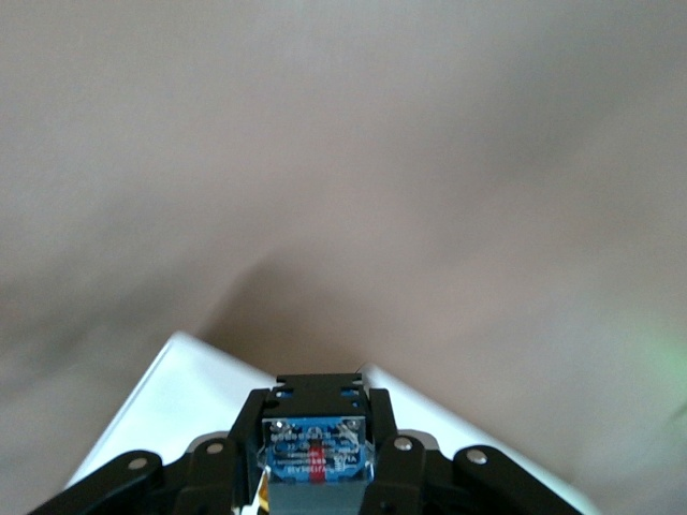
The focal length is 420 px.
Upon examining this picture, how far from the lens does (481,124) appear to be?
0.322 meters

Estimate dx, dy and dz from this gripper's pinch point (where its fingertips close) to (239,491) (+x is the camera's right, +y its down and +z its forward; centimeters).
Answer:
(-2.0, 0.7, -4.6)

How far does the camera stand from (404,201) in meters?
0.336

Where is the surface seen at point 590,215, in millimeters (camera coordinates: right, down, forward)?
(218, -39, 368)

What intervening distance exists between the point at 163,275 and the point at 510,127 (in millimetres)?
299

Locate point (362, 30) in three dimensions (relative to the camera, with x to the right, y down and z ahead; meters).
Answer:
(0.011, -0.158, 0.285)

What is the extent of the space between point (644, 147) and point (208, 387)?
1.308ft

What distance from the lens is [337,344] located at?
1.241 feet

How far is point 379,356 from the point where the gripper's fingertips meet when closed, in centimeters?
23.2

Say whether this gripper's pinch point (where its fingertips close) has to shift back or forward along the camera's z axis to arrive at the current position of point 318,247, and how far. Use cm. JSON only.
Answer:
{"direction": "forward", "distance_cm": 17.7}

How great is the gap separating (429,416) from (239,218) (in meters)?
0.261

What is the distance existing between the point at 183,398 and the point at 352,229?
17.6cm

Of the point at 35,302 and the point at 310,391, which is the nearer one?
the point at 310,391

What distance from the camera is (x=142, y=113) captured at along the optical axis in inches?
11.19

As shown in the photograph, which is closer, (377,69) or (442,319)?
(377,69)

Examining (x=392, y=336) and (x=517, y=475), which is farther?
(x=392, y=336)

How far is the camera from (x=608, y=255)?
388mm

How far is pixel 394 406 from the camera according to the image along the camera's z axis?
37.1cm

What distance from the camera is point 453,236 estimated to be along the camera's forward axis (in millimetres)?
355

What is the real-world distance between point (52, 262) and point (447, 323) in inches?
13.06

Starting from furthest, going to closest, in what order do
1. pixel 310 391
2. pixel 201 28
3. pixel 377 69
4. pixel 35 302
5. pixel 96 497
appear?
pixel 35 302, pixel 377 69, pixel 201 28, pixel 310 391, pixel 96 497

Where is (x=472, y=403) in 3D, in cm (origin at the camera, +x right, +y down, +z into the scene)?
(13.1, 15.0, 43.0)

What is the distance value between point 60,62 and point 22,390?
268 millimetres

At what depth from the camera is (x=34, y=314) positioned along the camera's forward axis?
326mm

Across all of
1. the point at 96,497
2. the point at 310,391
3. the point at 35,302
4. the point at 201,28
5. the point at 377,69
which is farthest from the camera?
the point at 35,302

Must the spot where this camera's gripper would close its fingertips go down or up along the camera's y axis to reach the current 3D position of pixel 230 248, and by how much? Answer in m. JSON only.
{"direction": "up", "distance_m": 0.068}

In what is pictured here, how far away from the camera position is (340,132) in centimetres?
30.9
